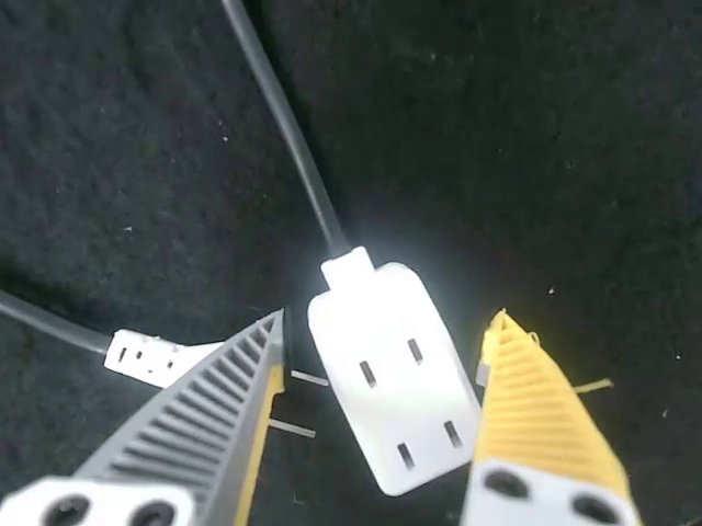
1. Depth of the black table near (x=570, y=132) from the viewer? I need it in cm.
13.1 cm
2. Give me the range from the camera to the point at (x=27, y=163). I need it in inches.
4.8 in
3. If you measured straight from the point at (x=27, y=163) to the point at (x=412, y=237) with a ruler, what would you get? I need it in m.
0.097 m
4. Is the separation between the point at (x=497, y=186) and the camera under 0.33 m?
Yes
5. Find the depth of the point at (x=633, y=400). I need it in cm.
14.2 cm
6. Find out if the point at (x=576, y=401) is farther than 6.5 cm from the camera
Yes
